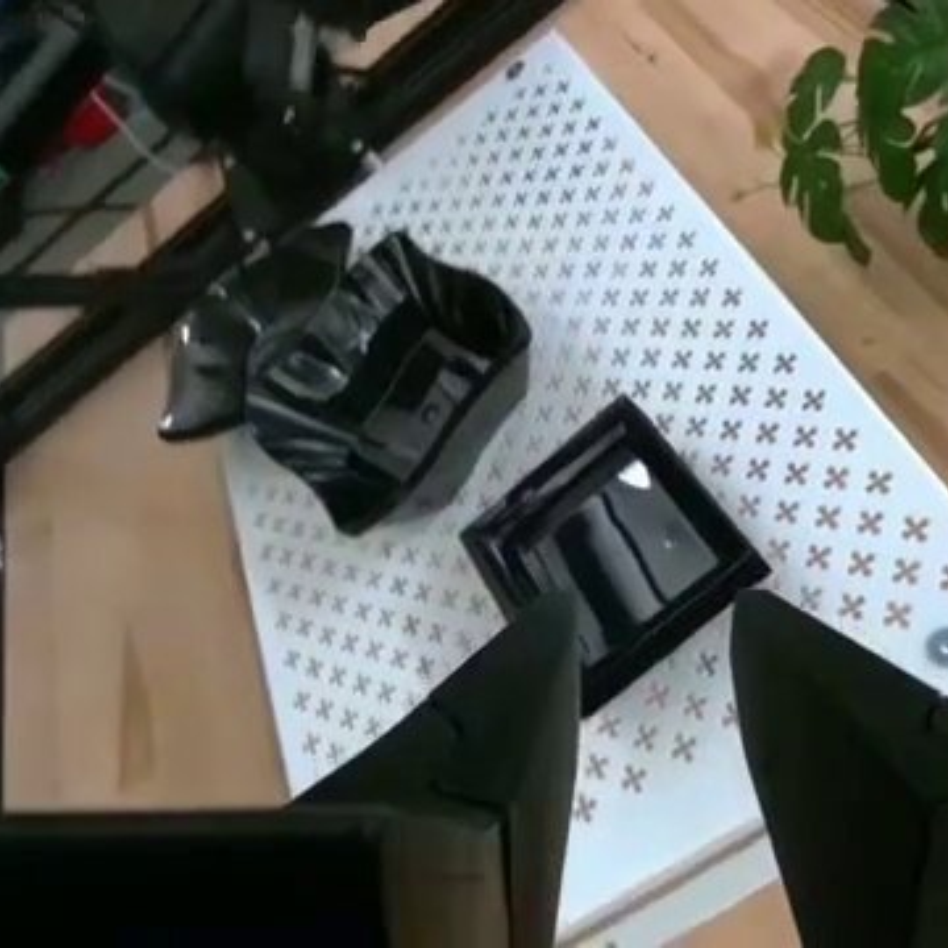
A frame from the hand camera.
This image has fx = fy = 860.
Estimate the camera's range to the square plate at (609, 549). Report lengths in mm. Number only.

232

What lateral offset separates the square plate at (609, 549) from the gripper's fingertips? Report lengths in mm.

4 left

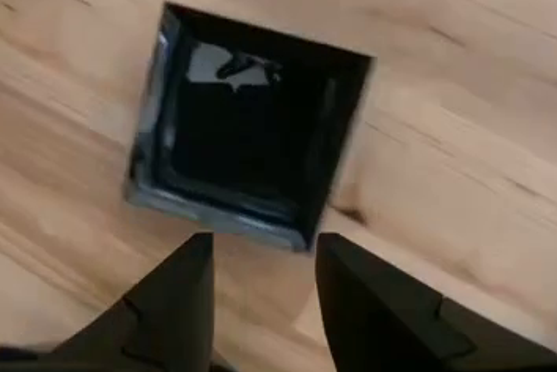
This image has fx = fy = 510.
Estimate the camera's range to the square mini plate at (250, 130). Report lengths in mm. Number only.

165

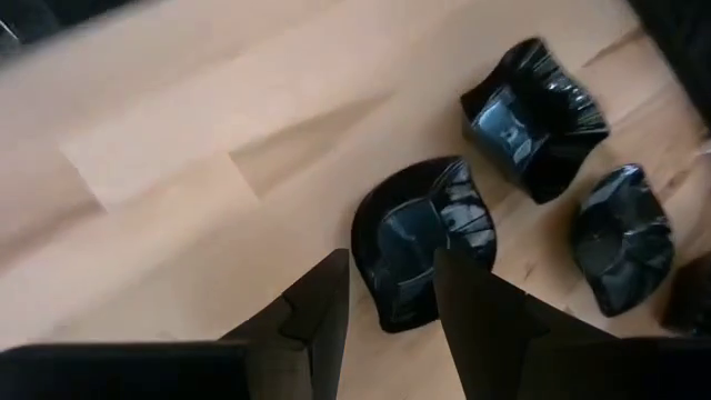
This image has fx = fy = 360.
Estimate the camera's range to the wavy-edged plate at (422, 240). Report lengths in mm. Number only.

203

